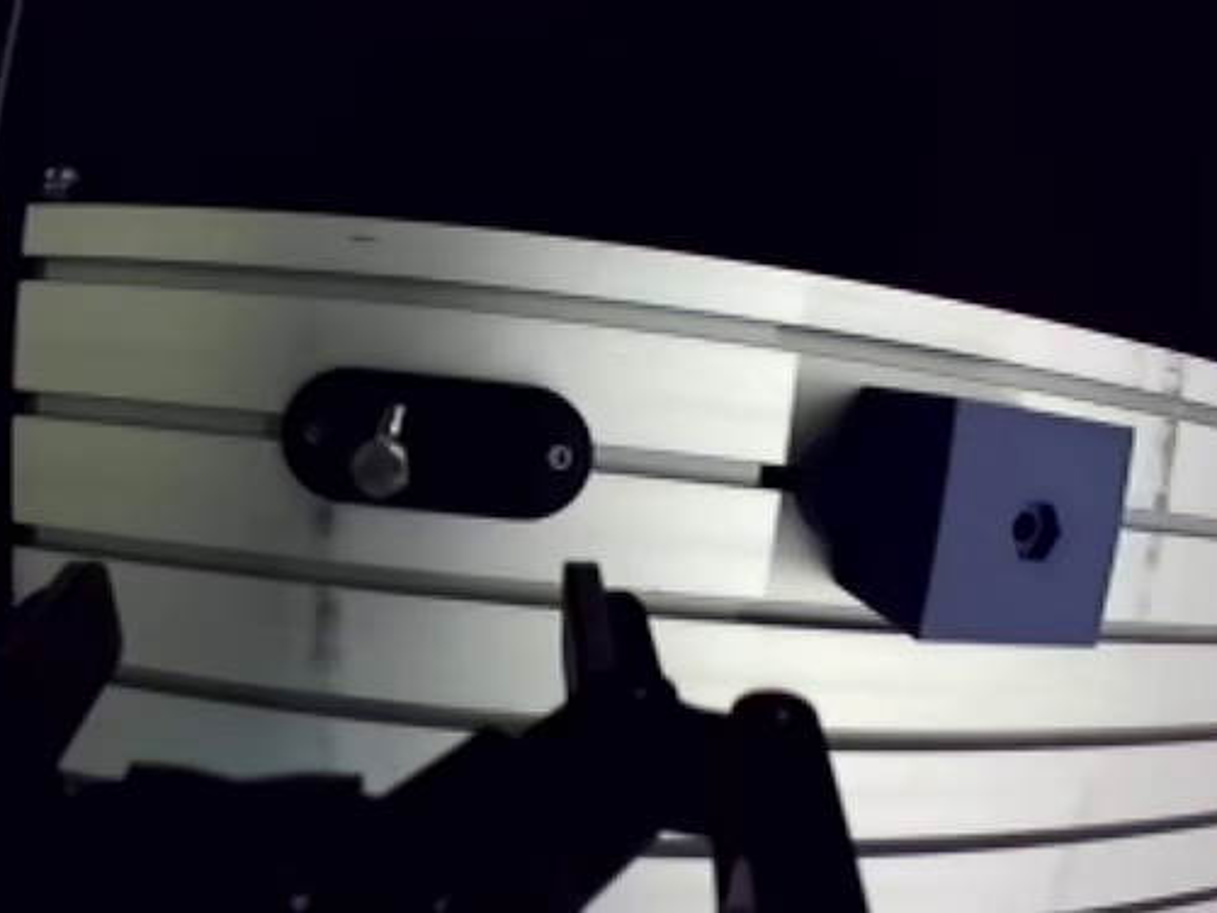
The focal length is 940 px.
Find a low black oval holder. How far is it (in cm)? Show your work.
Location: (433, 455)
Endpoints: (282, 427), (591, 460)
Apparent span = sqrt((591 - 282)**2 + (460 - 427)**2) = 311 px
True span ~ 10.4 cm
Distance from the camera = focal length * true span / apparent span = 940 * 10.4 / 311 = 31.4 cm
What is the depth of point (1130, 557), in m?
0.331
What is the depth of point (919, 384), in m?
0.320
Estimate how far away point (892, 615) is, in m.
0.278
